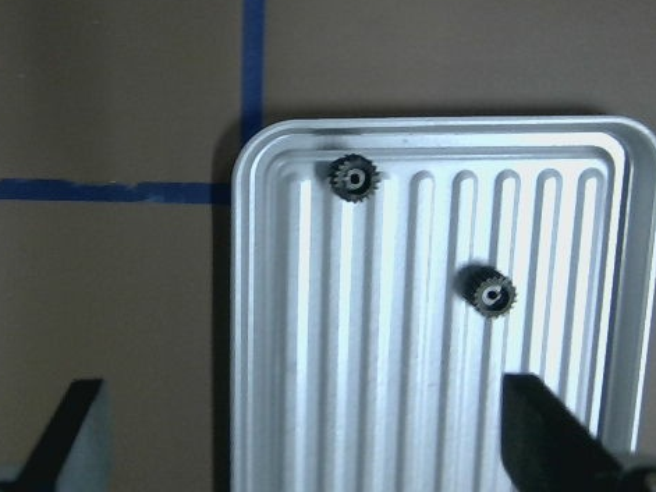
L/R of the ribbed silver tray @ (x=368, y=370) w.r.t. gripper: Right.
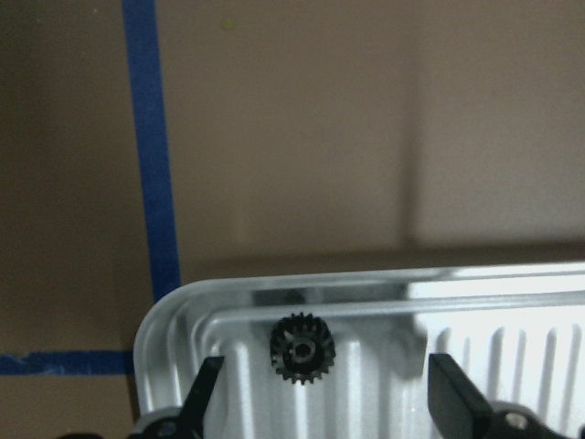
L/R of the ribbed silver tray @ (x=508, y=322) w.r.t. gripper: Right.
